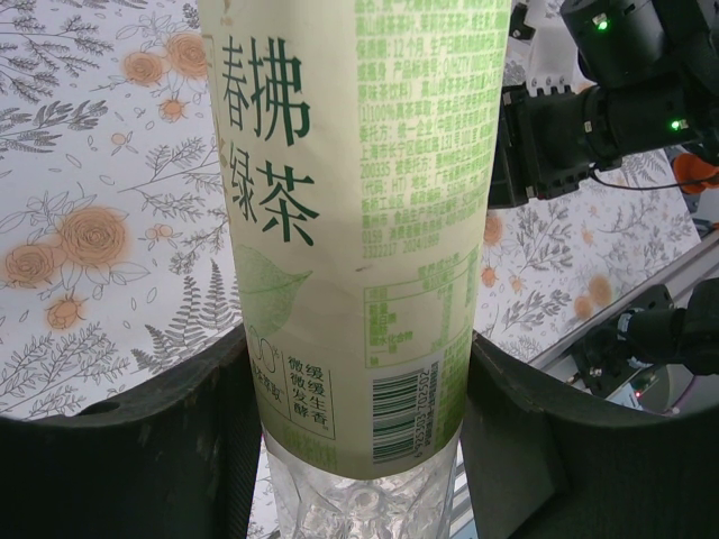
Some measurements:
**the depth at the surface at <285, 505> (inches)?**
4.9 inches

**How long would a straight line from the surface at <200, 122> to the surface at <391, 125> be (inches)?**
13.4 inches

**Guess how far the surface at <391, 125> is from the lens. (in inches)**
2.4 inches

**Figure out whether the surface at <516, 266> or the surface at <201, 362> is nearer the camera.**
the surface at <201, 362>

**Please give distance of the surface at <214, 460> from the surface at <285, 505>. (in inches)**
1.6 inches

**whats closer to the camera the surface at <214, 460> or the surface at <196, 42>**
the surface at <214, 460>

